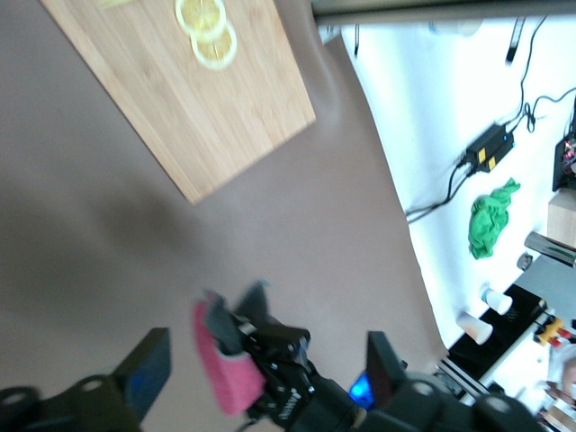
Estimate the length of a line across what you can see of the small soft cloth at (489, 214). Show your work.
Physical span ≈ 21.6 cm
Edge pixels: (475, 258), (498, 189)
Apparent span = √((498 - 475)² + (258 - 189)²) = 73 px
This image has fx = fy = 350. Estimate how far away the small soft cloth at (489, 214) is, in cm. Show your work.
Distance from the camera = focal length × physical span / apparent span = 350 × 21.6 / 73 = 103.6 cm
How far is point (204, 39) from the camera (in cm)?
42.8
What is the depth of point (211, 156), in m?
0.497
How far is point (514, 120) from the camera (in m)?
0.888
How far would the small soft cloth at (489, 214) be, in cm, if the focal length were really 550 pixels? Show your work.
Distance from the camera = focal length × physical span / apparent span = 550 × 21.6 / 73 = 162.7 cm
